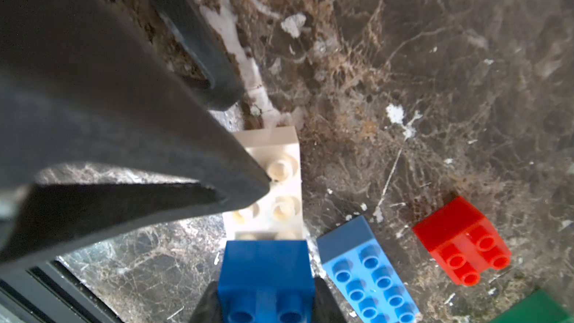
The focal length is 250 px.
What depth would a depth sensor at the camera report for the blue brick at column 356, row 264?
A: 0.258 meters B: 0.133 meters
B
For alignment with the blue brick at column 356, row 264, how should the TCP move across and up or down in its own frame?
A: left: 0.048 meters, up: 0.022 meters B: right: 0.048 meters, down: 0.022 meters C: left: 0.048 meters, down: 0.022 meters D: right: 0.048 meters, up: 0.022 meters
B
